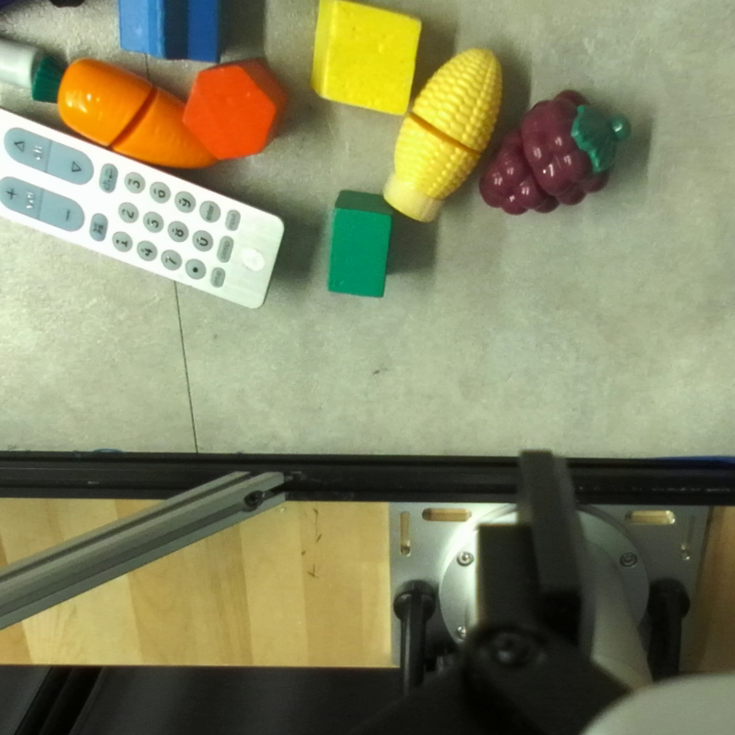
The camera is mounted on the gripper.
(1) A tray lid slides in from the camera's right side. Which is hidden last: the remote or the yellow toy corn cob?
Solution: The remote.
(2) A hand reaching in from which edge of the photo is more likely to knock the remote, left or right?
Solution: Left.
